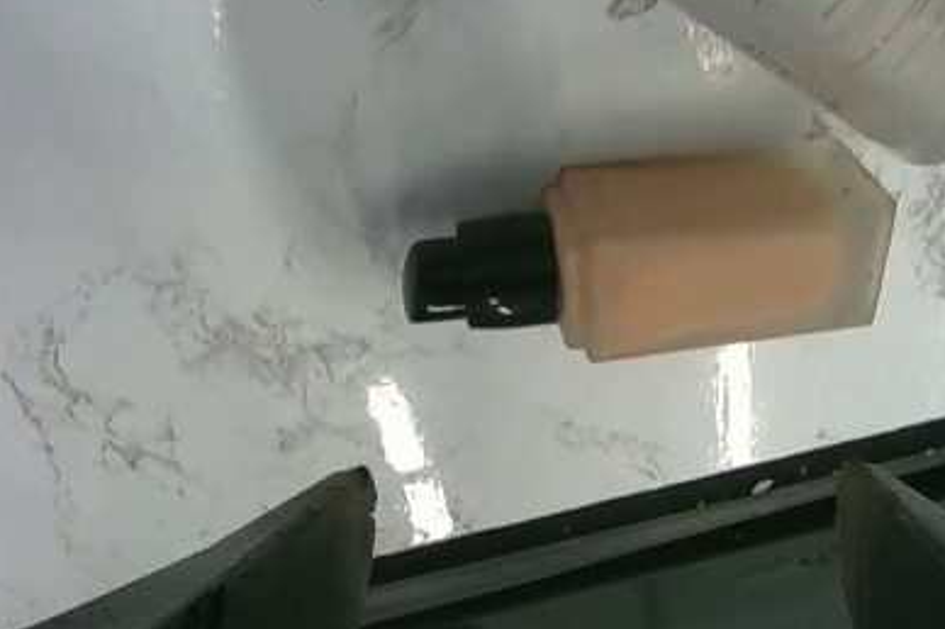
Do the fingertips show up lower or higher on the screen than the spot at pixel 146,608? higher
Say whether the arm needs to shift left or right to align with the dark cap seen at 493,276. left
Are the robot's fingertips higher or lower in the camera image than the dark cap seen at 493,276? lower
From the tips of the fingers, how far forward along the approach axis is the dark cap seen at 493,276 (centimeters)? 5.5
